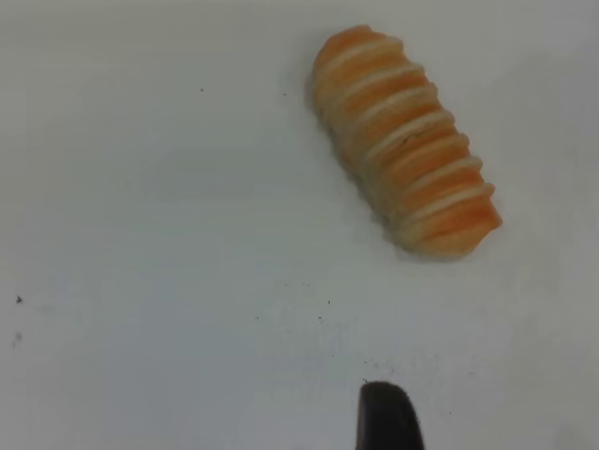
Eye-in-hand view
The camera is 397 mm above the work surface.
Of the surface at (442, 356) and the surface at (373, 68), the surface at (442, 356) is lower.
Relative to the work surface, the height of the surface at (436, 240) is 33 mm.
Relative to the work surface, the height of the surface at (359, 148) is 26 mm.
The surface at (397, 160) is 39 mm above the work surface.
